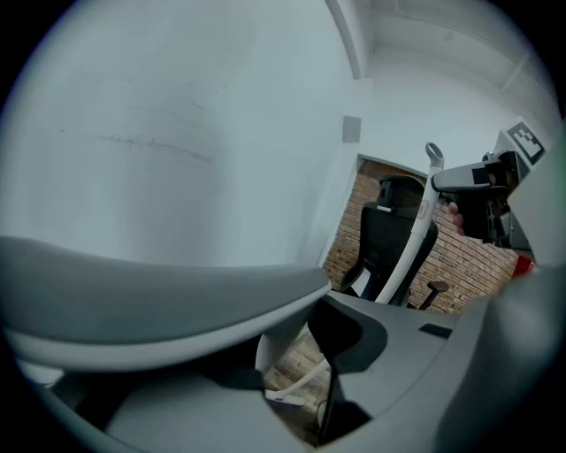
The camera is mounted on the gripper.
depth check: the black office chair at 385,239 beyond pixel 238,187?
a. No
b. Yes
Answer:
b.
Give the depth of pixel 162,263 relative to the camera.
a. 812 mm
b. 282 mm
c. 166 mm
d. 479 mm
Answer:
b.
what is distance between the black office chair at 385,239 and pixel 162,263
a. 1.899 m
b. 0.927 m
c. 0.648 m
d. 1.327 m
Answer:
b.
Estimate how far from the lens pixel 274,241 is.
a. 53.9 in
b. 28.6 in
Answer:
b.
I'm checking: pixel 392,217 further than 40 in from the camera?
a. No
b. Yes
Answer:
a.
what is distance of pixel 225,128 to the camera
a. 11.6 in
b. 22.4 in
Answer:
a.
